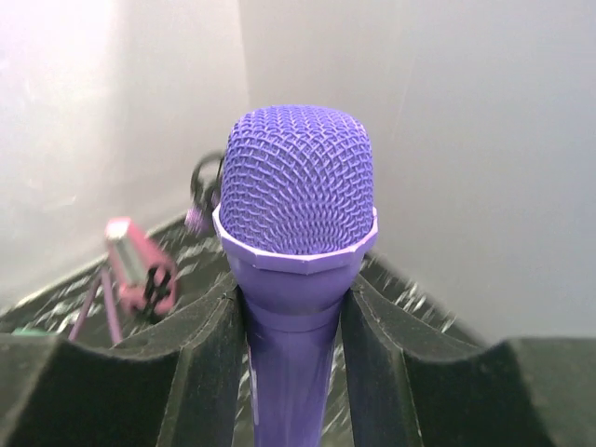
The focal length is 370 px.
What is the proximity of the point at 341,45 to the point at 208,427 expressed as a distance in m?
0.635

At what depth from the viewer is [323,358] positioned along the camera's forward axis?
12.8 cm

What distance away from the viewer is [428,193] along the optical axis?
2.014ft

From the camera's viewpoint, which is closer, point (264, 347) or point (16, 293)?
point (264, 347)

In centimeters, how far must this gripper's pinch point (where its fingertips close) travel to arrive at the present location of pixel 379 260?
67.9

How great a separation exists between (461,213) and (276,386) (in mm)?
531

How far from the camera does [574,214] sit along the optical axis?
0.449 meters

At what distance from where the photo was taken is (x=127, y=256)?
0.633m

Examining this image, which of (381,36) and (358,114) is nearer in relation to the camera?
(381,36)

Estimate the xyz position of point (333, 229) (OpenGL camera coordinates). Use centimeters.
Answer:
(0.9, -0.1, -9.6)

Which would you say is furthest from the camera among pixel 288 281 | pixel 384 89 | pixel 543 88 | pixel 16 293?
pixel 16 293

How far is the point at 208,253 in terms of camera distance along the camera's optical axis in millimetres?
821

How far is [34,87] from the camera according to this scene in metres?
0.592

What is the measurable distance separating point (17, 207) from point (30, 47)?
29.1 cm

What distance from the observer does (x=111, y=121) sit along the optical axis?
27.72 inches

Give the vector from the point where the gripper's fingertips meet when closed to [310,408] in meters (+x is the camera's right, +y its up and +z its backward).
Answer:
(0.006, -0.051, 0.006)

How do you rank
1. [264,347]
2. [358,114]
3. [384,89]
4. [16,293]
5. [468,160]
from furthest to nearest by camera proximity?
[16,293], [358,114], [384,89], [468,160], [264,347]

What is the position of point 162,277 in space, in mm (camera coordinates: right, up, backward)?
(-190, -71, -510)

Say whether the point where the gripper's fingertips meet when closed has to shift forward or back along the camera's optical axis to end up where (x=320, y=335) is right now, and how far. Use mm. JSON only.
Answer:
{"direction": "back", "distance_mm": 30}

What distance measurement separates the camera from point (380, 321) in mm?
90

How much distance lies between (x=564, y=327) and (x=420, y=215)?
10.70 inches

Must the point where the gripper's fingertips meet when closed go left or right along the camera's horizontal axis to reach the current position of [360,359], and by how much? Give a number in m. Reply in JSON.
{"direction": "right", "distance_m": 0.017}

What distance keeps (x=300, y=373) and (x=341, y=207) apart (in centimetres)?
6.6

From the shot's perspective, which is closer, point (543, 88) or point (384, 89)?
point (543, 88)

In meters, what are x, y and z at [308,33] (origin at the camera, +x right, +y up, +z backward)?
(0.018, 0.343, -0.641)

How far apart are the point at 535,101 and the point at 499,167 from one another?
0.098 metres

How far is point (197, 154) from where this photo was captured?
0.886m
